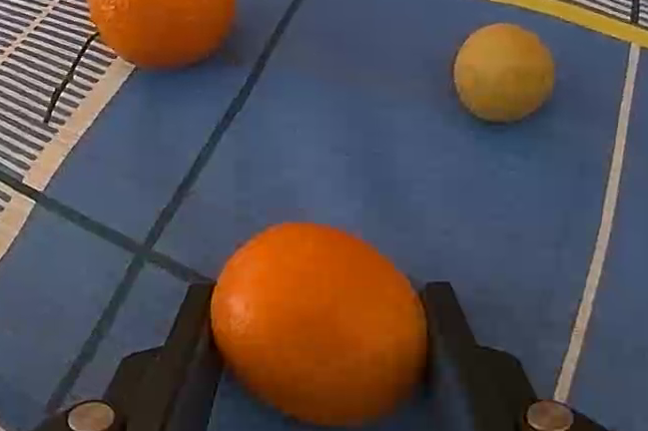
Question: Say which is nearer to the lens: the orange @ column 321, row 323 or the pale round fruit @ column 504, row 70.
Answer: orange

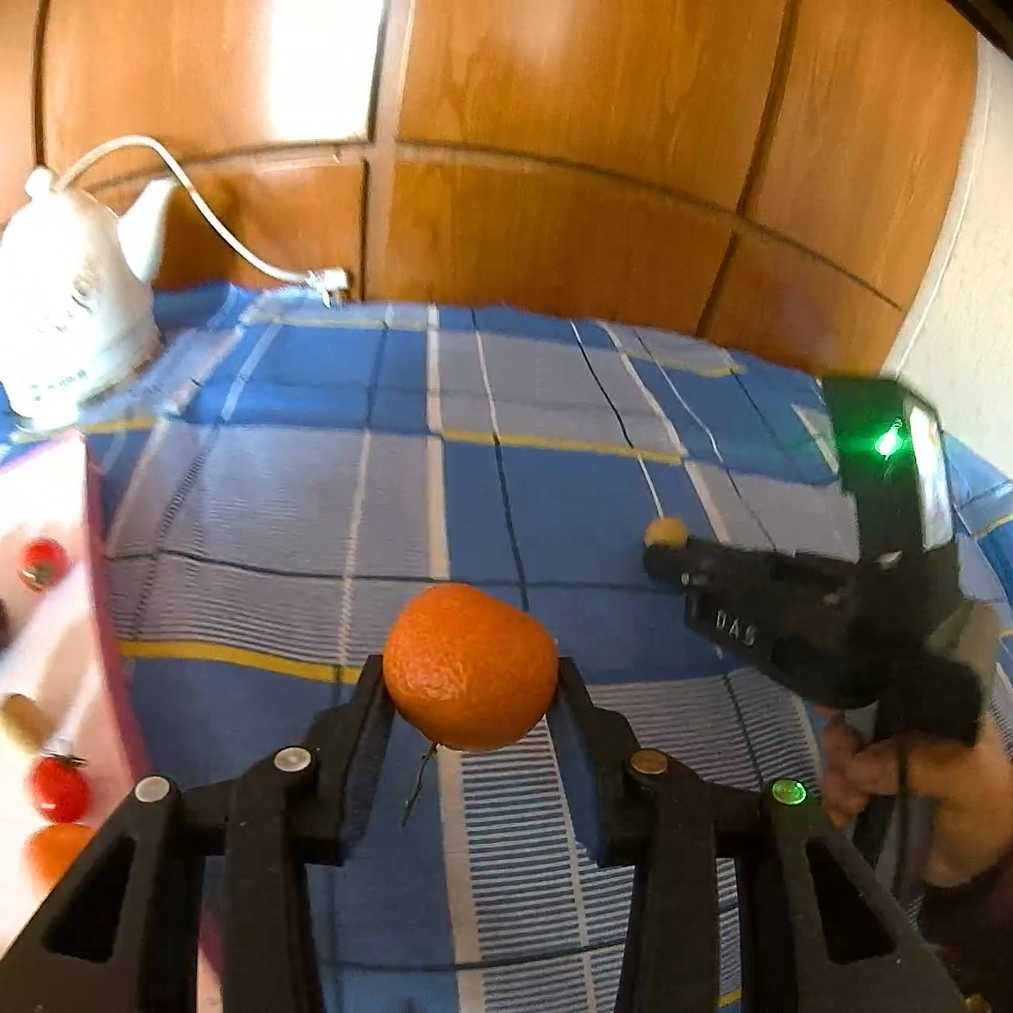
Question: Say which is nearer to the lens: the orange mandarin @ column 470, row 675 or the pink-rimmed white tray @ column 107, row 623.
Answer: orange mandarin

